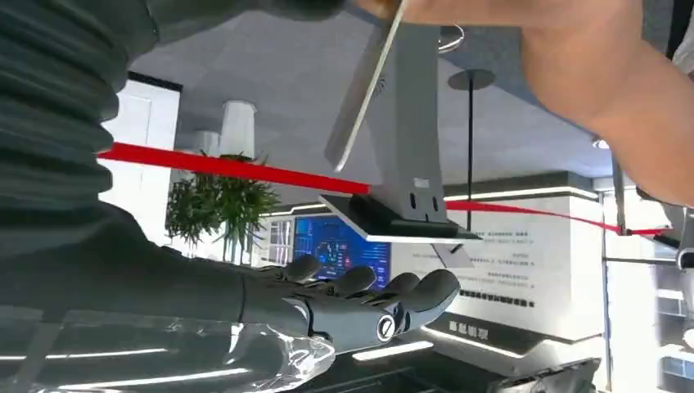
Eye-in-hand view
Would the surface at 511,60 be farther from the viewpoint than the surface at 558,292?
nope
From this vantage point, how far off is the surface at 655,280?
Approximately 4.23 m.
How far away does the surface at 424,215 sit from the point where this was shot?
Around 1.11 m.
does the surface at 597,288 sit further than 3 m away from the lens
yep
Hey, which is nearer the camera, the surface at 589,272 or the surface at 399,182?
That's the surface at 399,182.
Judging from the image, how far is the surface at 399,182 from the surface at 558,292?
Roughly 4.26 m.
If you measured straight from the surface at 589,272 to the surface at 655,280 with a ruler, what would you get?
0.67 m or so.
